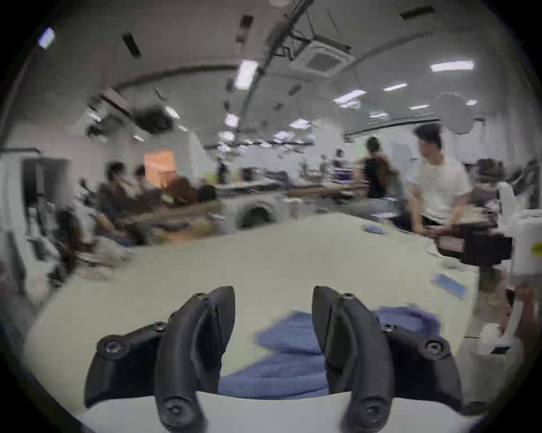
**Question:** Could you estimate how far the point at (157, 141) is from the camera (meters)? Round it.
**Answer:** 4.6

**Question:** Is the separation between the point at (310, 318) and the camera under 0.1 m? Return a boolean.
**Answer:** False

**Question:** Report the depth value at the point at (235, 193). I need it in meters. Round it.
**Answer:** 1.4

**Question:** How far is it from the point at (310, 318) over to the point at (236, 205) (meters)? Round it.
**Answer:** 1.2

**Question:** Would you say the point at (164, 242) or the point at (319, 260) is farther from the camera?
**Answer:** point at (164, 242)

**Question:** What is the direct line distance between the point at (273, 187) and the point at (157, 141) (meters)? Round it.
**Answer:** 5.9

**Question:** The point at (235, 193) is how far from the point at (319, 260) (meters)? Round it.
**Answer:** 1.0

